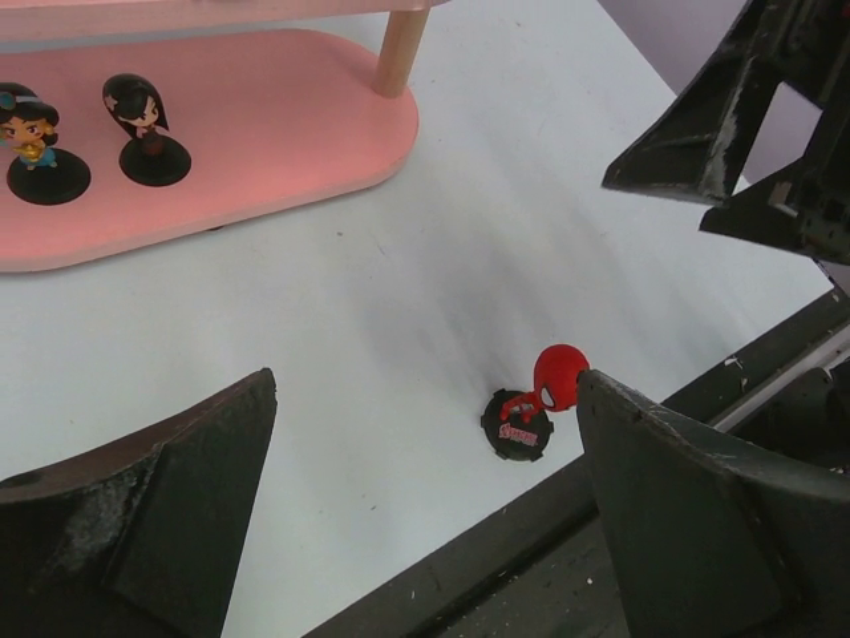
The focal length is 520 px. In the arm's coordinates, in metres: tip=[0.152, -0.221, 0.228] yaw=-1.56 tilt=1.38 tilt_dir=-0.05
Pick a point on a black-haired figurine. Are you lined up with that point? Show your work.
Black-haired figurine: pixel (154, 160)
Where the gripper would land if lowered straight down: (323, 505)
Offset right in the image ≈ -0.146 m
Offset up in the image ≈ 0.225 m
Image right, in the arm's axes = (cos(yaw), sin(yaw)) = (cos(-1.56), sin(-1.56)) = (0.011, -1.000)
Image up, in the arm's axes = (-sin(yaw), cos(yaw)) = (1.000, 0.011)
Move = offset right × image right + offset up × image up = -0.146 × (0.011, -1.000) + 0.225 × (1.000, 0.011) = (0.223, 0.148) m
Target = tip + move = (0.152, -0.221) + (0.223, 0.148) = (0.375, -0.073) m
Length of the move = √(0.223² + 0.148²) = 0.268 m
Lined up (within 0.02 m)? 0.268 ≥ 0.02, so no
